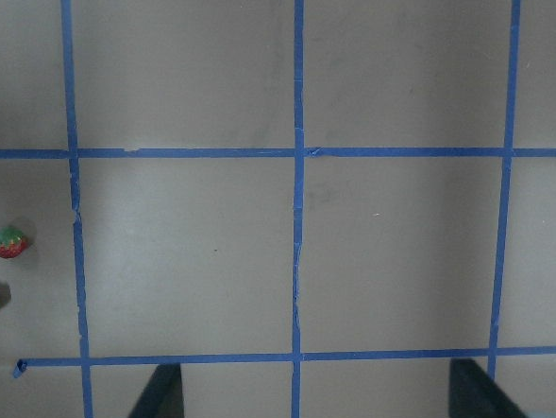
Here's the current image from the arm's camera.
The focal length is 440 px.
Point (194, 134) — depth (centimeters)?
~47.8 cm
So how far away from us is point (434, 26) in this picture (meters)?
~0.474 m
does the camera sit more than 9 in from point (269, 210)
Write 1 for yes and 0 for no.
1
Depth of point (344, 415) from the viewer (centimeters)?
~53.2 cm
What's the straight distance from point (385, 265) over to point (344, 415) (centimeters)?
~19.3 cm
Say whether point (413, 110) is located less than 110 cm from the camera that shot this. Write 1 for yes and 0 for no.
1
